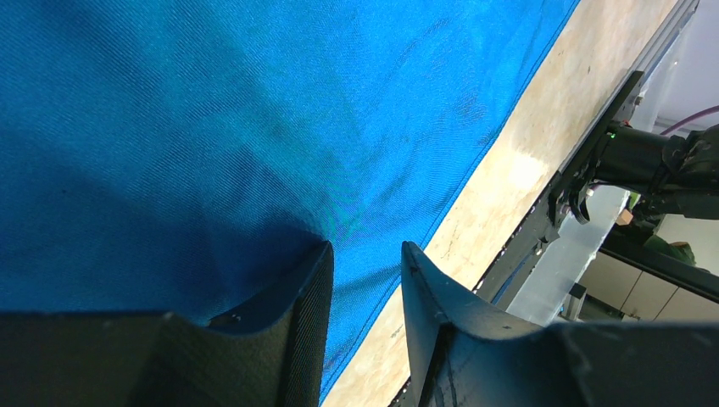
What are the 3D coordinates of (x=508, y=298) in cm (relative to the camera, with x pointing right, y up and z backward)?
(15.6, -10.4, -39.9)

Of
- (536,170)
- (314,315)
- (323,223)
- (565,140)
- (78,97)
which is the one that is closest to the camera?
(78,97)

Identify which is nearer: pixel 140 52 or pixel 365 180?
pixel 140 52

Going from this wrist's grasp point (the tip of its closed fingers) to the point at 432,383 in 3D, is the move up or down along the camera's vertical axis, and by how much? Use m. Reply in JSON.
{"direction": "down", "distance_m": 0.019}

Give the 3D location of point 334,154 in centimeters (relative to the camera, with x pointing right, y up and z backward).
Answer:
(-1.2, 1.8, -13.7)

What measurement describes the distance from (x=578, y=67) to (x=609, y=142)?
0.140 m

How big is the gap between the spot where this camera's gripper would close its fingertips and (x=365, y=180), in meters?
0.030

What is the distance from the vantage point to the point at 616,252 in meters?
4.102

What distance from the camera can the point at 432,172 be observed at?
189mm

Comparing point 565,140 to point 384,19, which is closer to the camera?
point 384,19

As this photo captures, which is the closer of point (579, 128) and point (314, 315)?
point (314, 315)

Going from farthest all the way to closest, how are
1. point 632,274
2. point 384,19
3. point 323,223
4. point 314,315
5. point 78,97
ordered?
point 632,274, point 323,223, point 384,19, point 314,315, point 78,97

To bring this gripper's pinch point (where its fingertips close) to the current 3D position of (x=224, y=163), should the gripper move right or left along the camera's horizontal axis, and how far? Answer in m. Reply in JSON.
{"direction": "left", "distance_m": 0.042}

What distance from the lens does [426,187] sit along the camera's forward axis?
0.191 m

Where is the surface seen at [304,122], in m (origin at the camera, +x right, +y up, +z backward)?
(-0.020, 0.027, -0.122)

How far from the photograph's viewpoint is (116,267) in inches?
3.85

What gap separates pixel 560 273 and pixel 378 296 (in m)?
0.498

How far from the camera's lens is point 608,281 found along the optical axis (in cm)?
424.6

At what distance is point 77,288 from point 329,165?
0.273 feet

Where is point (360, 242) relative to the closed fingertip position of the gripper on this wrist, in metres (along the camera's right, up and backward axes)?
(-0.002, 0.001, -0.021)

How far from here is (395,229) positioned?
0.609ft

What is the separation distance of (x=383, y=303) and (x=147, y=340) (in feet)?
0.604

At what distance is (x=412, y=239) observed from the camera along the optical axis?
0.663 feet

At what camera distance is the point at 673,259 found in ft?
12.881

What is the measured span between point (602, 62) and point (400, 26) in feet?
0.901

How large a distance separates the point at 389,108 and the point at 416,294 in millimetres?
79

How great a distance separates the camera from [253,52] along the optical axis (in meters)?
0.101
